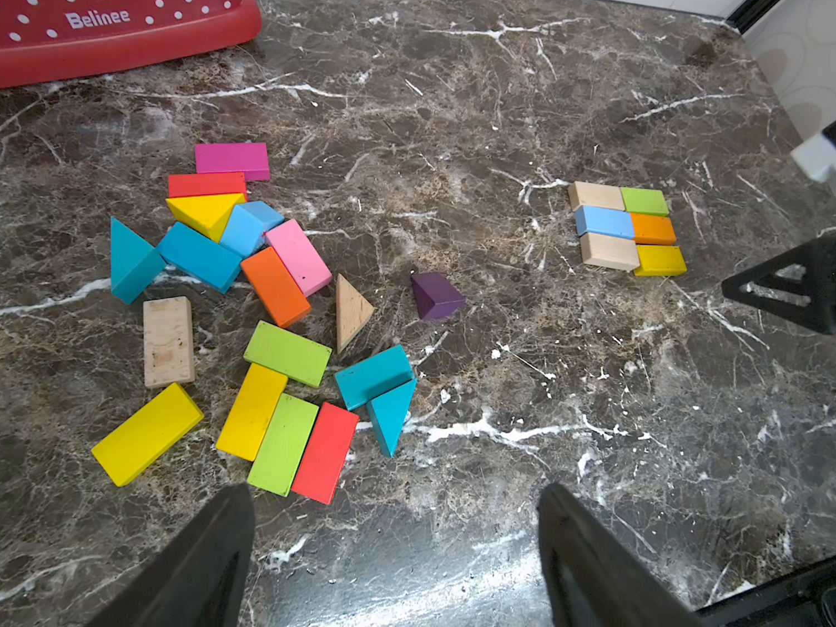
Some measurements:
For the red brick and the purple wedge, which is farther from the camera?
A: the red brick B: the purple wedge
B
Guess how far the red polka-dot toaster is from the lens.
A: 0.138 meters B: 0.200 meters C: 0.292 meters D: 0.095 meters
C
camera to the flat two-by-three rectangle distance pls
A: 0.258 meters B: 0.411 meters
B
how wide would u say the red brick is
A: 0.065 meters B: 0.030 meters
B
